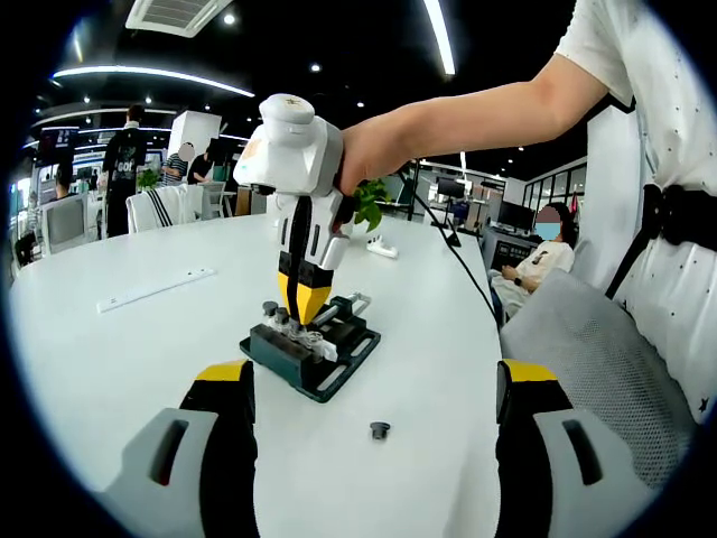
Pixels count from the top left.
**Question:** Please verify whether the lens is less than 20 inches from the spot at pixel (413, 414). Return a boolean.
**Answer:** true

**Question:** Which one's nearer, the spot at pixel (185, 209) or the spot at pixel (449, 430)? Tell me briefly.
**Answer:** Pretty sure it's the spot at pixel (449, 430).

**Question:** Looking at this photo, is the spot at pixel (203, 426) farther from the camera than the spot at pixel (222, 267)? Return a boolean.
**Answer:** false

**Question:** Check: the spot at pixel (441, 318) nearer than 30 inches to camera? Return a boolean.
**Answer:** true

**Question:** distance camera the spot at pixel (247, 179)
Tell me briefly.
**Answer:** It's 6.2 inches away.

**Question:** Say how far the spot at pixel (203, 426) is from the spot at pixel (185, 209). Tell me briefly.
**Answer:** Around 44.9 inches.

